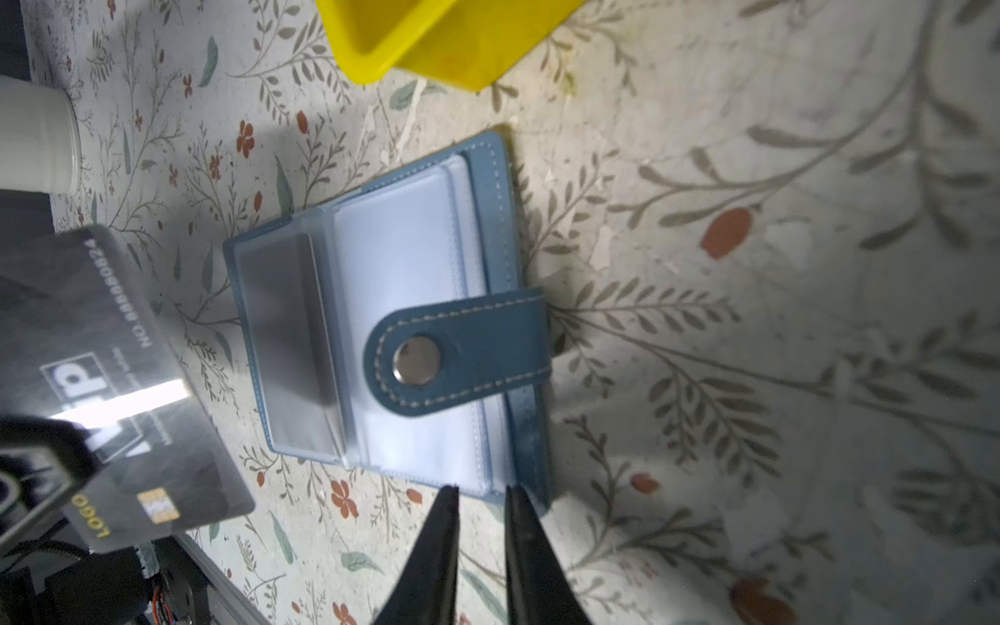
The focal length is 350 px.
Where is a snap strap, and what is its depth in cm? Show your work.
Pixel: (459, 352)
Endpoints: (363, 370), (549, 339)
Span in the image = √((549 - 363)² + (370 - 339)²) = 189 px
Actual span ≈ 4.3 cm
Depth = focal length × actual span / span in the image = 350 × 4.3 / 189 = 8.0 cm
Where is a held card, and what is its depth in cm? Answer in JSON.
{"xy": [125, 352], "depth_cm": 9.3}
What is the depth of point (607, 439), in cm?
9.4
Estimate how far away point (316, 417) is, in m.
0.146
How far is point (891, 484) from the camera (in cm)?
6.6
